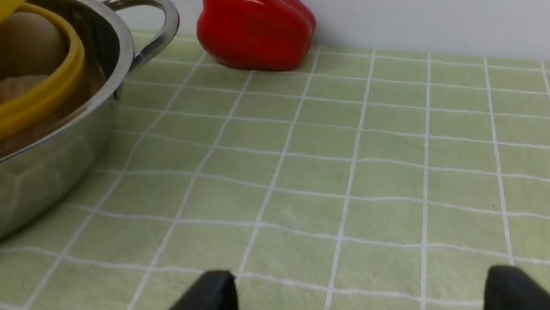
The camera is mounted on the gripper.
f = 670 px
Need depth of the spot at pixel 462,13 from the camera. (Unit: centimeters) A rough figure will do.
54 centimeters

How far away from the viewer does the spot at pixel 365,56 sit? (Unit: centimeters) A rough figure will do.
56 centimeters

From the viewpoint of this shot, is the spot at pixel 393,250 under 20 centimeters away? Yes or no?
no

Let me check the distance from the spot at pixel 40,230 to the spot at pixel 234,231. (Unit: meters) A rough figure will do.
0.10 meters

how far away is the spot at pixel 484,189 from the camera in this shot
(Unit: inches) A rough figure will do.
16 inches

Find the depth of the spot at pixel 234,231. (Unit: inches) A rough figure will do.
15 inches

